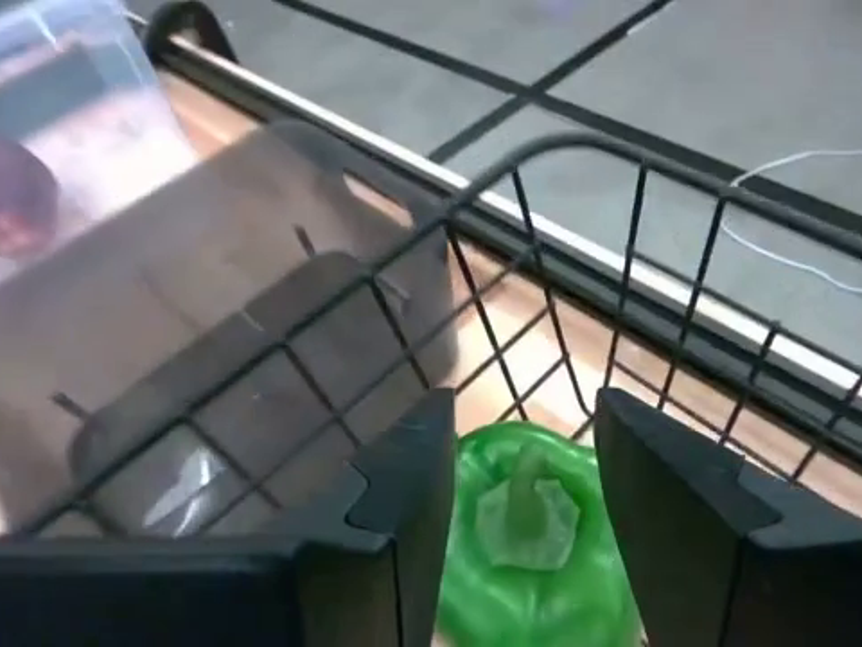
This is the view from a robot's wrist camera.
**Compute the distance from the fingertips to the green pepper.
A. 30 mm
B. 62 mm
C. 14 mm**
B

